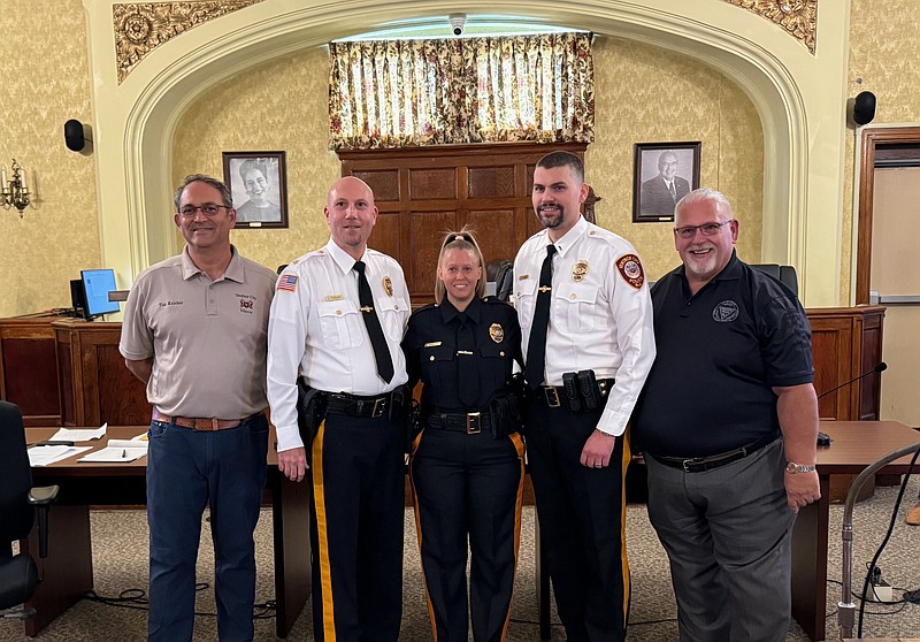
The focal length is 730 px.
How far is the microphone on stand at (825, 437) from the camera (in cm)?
279.1
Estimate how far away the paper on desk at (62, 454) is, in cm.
282.0
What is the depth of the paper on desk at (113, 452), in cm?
283.4
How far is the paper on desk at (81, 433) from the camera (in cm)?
314.3
